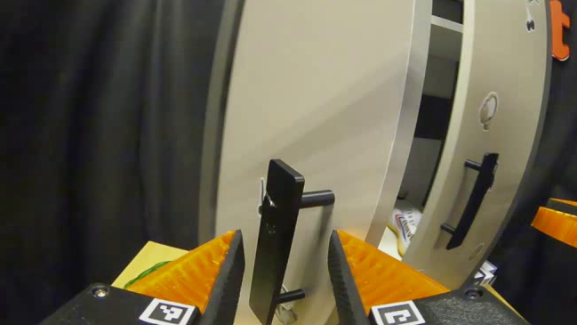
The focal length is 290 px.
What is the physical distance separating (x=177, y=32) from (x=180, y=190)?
1.865 ft

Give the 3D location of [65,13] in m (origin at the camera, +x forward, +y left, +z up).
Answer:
(0.394, 0.500, 0.331)

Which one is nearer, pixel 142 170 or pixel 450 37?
pixel 450 37

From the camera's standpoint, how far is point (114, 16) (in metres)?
0.558

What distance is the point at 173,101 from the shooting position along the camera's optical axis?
79.5cm

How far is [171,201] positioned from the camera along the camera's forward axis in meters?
0.891

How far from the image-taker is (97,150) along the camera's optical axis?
63.7cm

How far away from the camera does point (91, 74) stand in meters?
0.554

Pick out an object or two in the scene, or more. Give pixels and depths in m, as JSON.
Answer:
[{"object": "white shoe", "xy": [406, 225], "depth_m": 0.489}]

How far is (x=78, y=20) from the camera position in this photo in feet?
1.450

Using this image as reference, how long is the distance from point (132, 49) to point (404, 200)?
0.874 meters

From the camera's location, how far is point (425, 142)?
2.116 feet

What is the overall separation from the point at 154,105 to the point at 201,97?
0.150m

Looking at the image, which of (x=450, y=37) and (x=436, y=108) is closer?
(x=450, y=37)

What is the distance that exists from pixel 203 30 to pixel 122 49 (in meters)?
0.263

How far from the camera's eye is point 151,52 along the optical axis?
0.719 meters

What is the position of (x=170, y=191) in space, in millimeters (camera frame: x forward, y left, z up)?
(881, 385, -123)

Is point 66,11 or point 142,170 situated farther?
point 142,170
